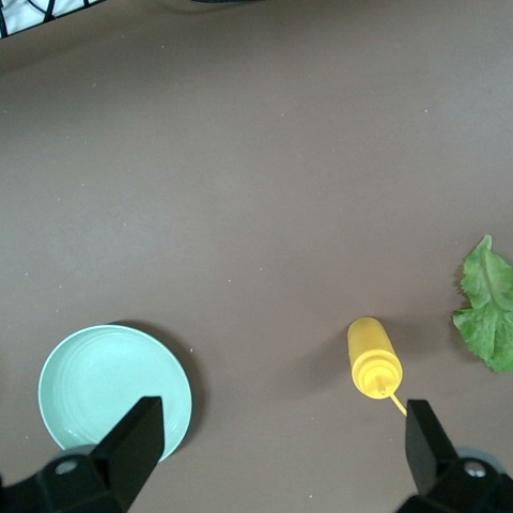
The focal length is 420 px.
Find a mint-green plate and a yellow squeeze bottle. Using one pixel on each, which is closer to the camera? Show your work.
Mint-green plate: at (114, 388), depth ≈ 53.9 cm
Yellow squeeze bottle: at (375, 358), depth ≈ 38.8 cm
Compare the depths: 38.8 < 53.9
Closer to the camera: yellow squeeze bottle
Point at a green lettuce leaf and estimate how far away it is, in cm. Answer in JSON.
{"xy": [502, 315], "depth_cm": 50.9}
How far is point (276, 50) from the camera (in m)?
0.490
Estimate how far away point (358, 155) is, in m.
0.501
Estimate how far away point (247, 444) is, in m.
0.549
